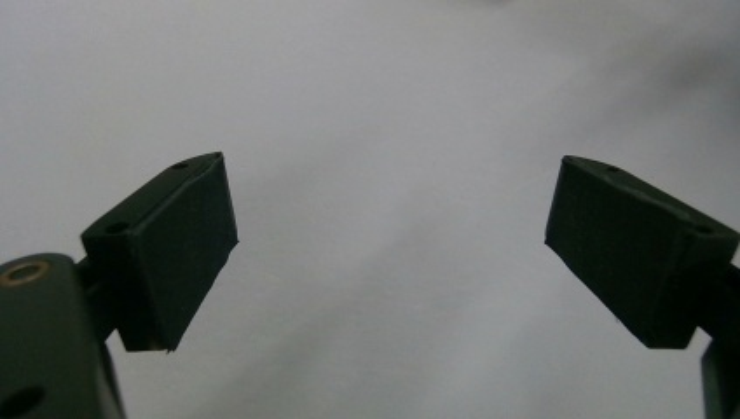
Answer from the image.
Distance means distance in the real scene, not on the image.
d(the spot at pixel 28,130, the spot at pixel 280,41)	146 millimeters.
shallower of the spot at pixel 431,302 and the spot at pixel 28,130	The spot at pixel 431,302.
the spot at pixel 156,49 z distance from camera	233 millimeters.
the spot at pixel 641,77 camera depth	257 millimeters.
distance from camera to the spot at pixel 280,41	247 millimeters.
